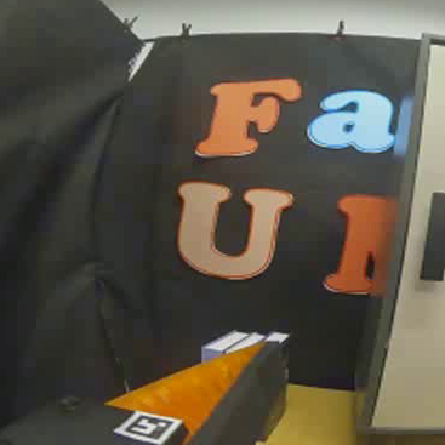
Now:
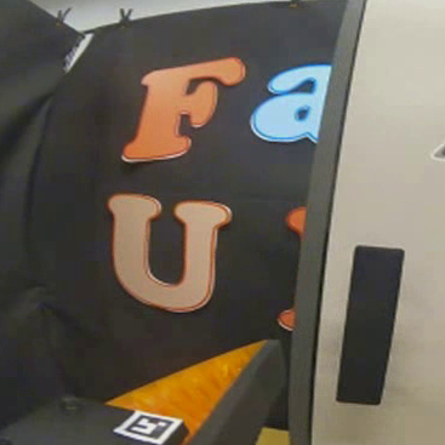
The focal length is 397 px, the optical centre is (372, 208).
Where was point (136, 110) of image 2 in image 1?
[207, 115]
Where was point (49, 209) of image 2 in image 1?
[116, 191]
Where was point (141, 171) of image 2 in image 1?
[210, 164]
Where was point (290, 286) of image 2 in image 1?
[336, 257]
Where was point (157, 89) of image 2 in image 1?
[224, 98]
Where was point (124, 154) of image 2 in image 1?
[197, 149]
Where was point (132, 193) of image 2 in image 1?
[203, 181]
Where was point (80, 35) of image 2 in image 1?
[142, 43]
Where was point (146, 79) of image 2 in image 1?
[214, 89]
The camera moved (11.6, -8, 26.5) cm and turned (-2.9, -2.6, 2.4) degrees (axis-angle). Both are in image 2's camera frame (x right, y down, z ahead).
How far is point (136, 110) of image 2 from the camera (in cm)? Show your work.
Match in image 1: (207, 115)
Lens distortion: too large to triangulate
Estimated depth ~ 85.8 cm
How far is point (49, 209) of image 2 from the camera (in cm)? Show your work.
Match in image 1: (116, 191)
Lens distortion: too large to triangulate
Estimated depth ~ 77.9 cm
